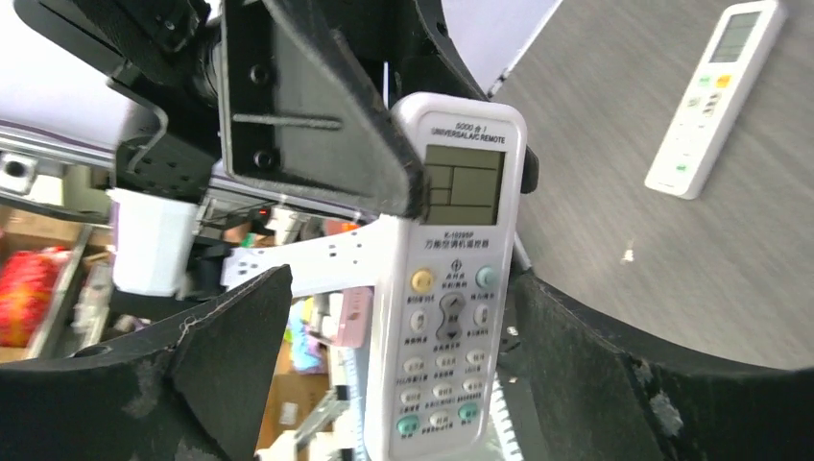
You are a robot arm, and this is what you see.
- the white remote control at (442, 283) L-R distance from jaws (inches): right: 0.5
